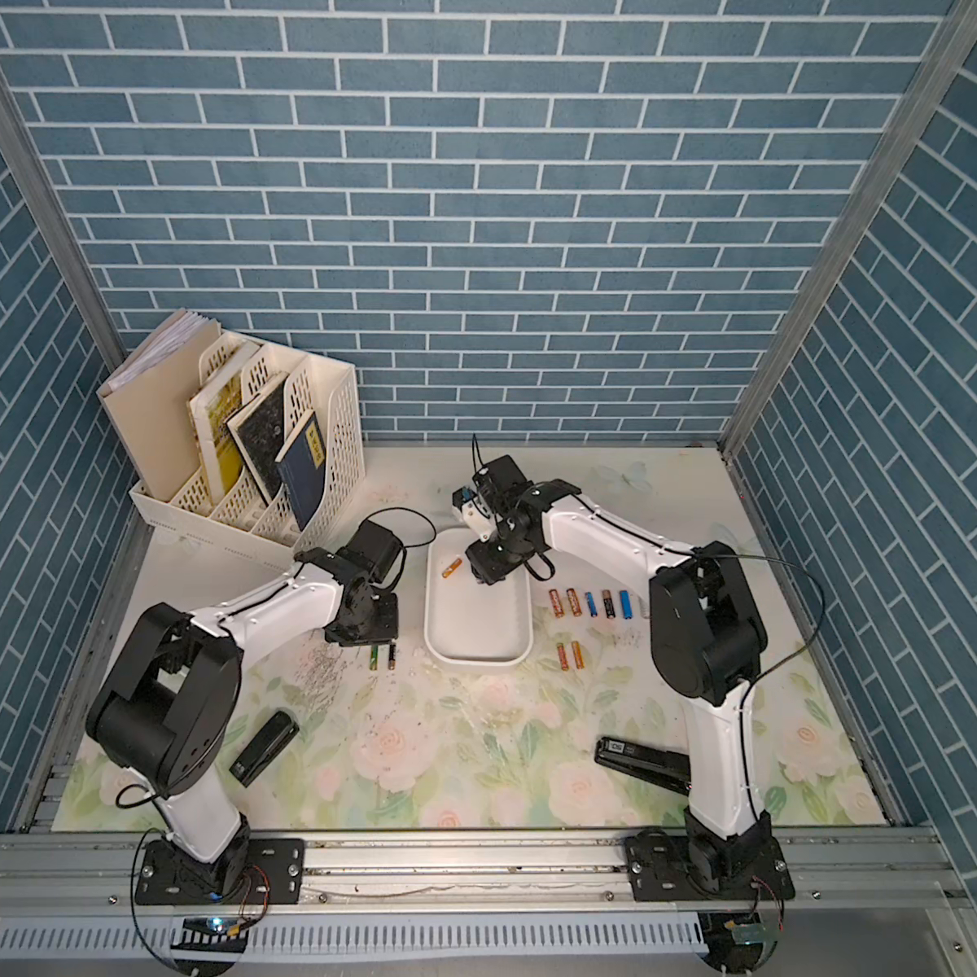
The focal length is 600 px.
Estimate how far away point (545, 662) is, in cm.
93.5
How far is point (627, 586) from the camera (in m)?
0.624
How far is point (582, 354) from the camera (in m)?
1.109
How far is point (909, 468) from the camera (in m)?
0.819
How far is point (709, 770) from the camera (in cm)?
62.2
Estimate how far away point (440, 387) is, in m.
1.160
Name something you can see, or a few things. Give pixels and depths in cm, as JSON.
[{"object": "black cover book", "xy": [256, 431], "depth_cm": 99.3}, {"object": "aluminium base rail", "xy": [41, 875], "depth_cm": 76.3}, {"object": "yellow cover book", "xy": [209, 409], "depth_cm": 91.6}, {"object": "dark blue book", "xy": [301, 470], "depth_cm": 99.6}, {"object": "beige paper folder", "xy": [145, 398], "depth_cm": 90.4}]
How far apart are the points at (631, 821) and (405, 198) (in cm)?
93.0
